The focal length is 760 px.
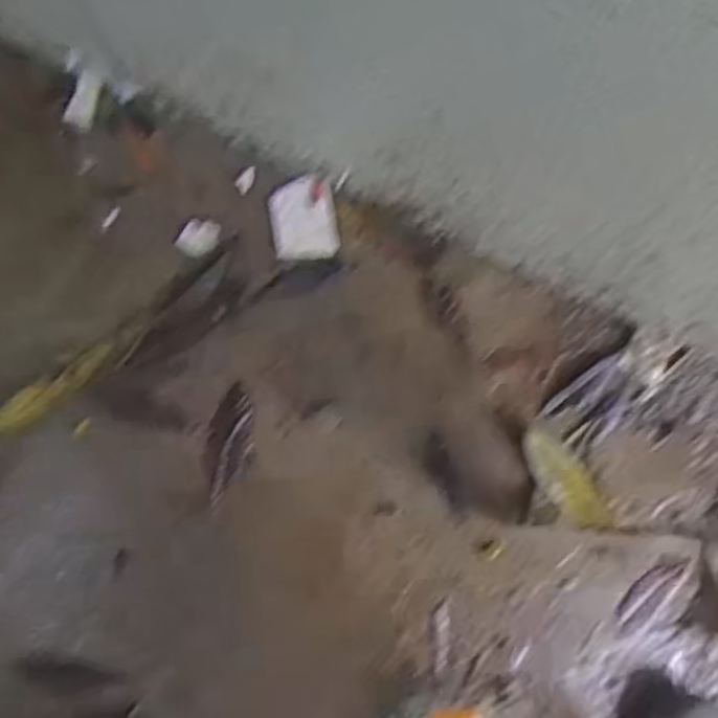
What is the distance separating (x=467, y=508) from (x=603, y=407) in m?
0.165

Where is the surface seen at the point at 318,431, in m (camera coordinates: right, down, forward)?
(-0.038, 0.069, 0.722)

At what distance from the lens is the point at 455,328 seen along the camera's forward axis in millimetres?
730

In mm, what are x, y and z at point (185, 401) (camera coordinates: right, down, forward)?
(-165, 40, 729)

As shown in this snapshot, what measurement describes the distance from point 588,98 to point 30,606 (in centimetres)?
69.4

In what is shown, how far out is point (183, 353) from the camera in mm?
729

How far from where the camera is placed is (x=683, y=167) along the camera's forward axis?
24.91 inches

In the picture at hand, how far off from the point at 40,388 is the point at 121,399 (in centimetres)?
7.6

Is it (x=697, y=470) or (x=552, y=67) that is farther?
(x=697, y=470)

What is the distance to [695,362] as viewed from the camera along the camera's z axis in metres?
0.746

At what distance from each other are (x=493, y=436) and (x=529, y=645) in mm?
198

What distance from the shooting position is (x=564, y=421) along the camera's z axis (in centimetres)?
73.8

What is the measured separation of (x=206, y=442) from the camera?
2.364 ft

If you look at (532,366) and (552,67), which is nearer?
(552,67)

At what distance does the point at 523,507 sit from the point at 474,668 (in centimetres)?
15.8

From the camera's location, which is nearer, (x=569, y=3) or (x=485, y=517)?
(x=569, y=3)

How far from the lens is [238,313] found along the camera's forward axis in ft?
2.389

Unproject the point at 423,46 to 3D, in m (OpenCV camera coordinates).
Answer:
(0.055, -0.266, 0.650)

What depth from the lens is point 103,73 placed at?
69.6cm

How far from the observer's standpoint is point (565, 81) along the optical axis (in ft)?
2.106

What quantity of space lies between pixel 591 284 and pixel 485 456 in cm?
18.9
